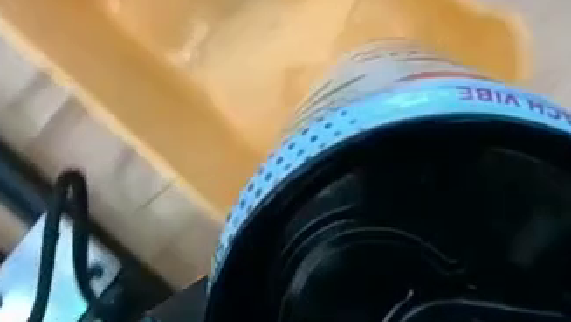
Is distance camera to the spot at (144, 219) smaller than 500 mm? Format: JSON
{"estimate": true}

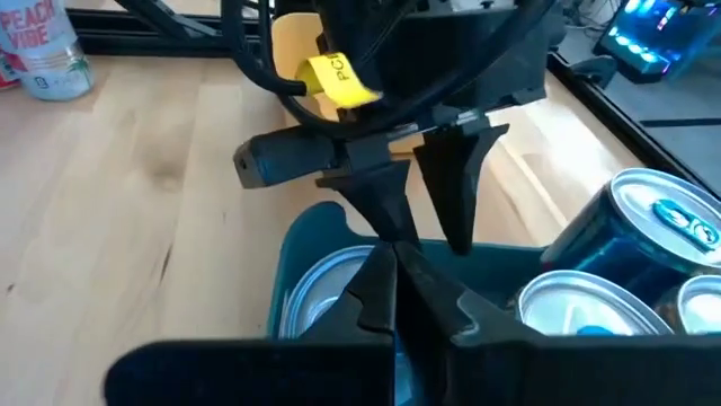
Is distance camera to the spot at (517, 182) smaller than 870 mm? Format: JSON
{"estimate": true}

